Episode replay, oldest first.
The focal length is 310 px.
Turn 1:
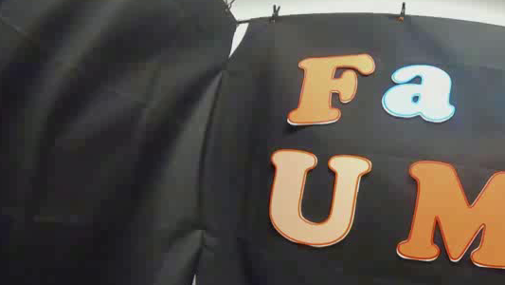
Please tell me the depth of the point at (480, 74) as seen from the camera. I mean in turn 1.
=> 0.755 metres
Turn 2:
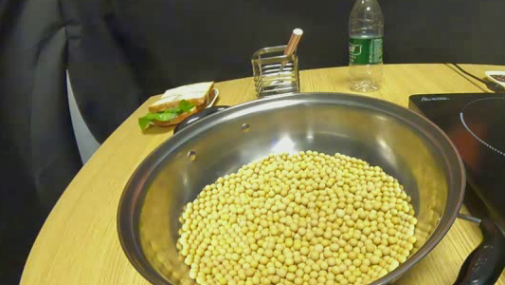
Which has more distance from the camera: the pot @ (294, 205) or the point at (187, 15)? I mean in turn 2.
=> The point at (187, 15)
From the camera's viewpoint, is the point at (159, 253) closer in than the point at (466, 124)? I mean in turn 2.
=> Yes
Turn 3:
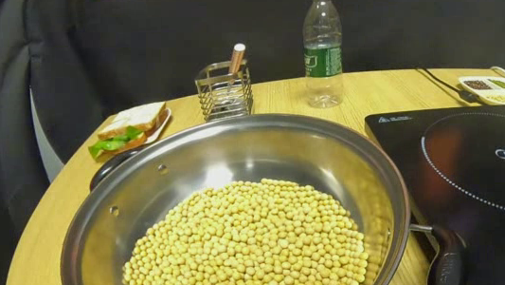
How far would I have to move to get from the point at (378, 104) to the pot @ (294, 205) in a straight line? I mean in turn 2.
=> 0.139 metres
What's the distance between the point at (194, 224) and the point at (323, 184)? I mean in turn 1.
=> 0.510 metres
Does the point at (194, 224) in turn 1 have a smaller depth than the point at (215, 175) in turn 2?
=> No
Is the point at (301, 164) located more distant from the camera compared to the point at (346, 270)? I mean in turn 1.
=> Yes
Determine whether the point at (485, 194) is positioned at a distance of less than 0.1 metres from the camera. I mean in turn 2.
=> No
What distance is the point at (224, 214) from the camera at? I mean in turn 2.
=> 0.278 metres
